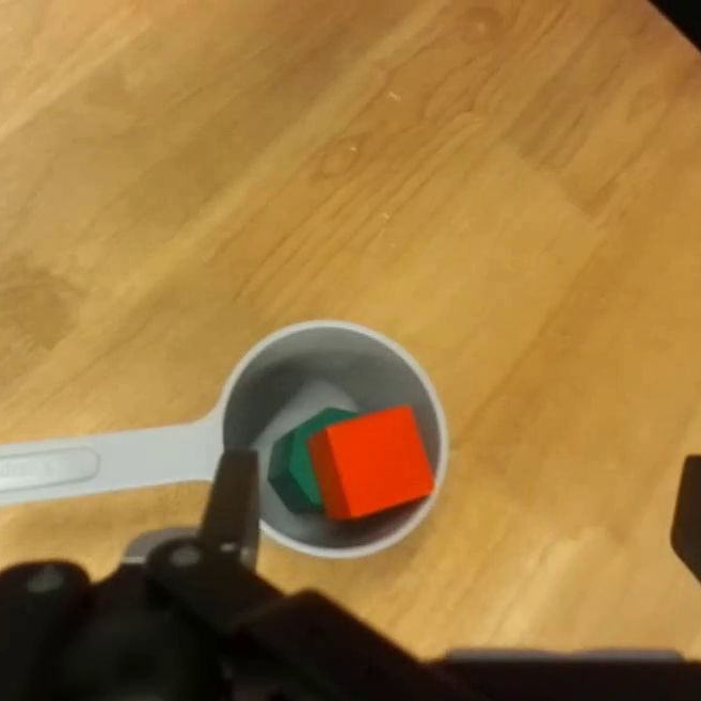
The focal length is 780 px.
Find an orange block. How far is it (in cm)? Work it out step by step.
Location: (371, 465)
Edges: (317, 480), (423, 448)
Apparent size = √((423 − 317)² + (480 − 448)²) = 111 px
Physical size ≈ 4.0 cm
Depth = focal length × physical size / apparent size = 780 × 4.0 / 111 = 28.1 cm
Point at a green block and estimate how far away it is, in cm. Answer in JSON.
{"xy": [290, 460], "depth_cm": 29.1}
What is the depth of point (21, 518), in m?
0.296
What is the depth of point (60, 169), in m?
0.330
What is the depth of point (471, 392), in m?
0.366
